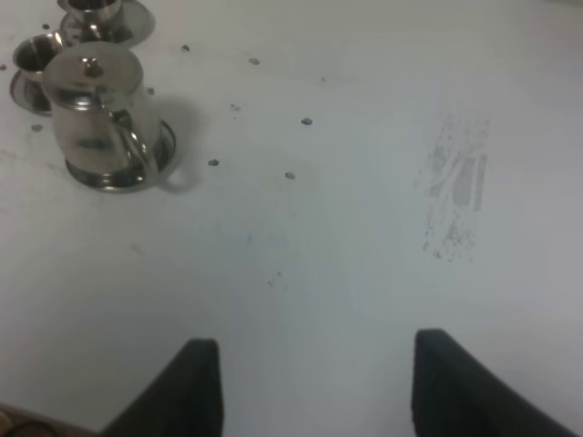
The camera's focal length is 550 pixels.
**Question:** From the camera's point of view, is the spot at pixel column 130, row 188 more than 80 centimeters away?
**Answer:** No

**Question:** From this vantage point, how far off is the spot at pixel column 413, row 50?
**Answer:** 22.8 inches

